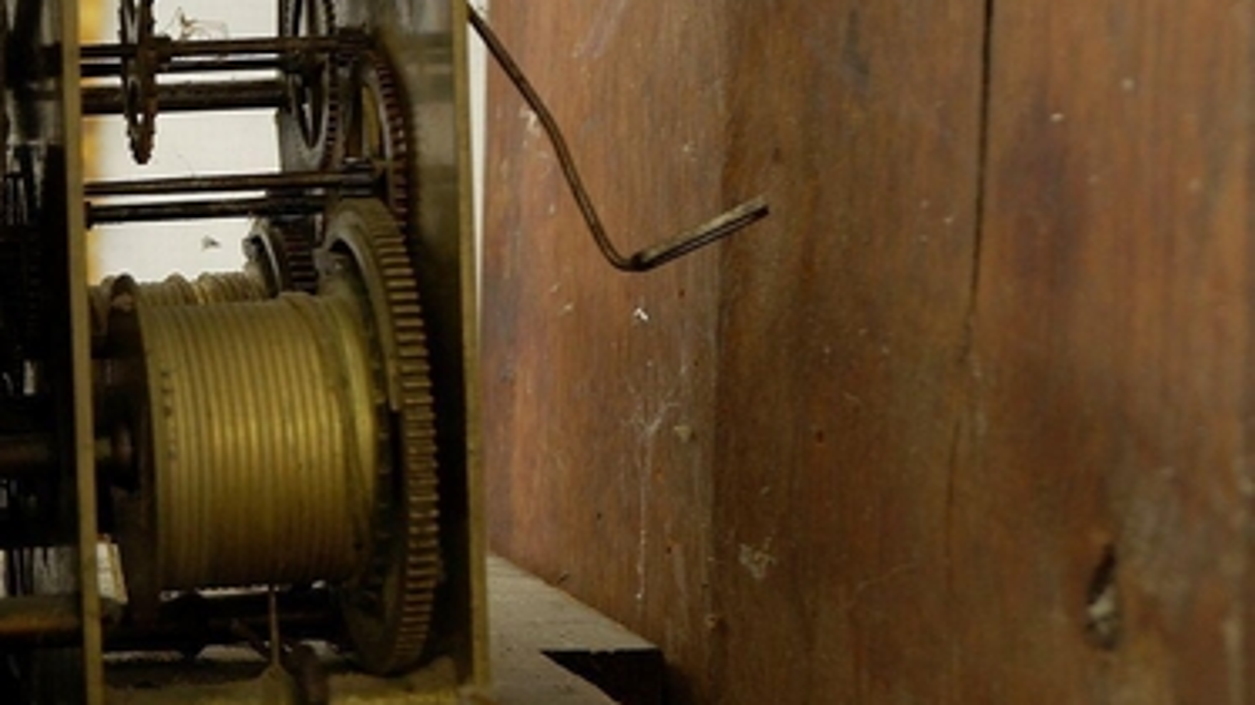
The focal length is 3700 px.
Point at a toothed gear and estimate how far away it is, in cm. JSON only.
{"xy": [400, 458], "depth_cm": 58.4}
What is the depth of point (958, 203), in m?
0.56
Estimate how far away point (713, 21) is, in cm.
65.7
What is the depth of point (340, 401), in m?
0.58
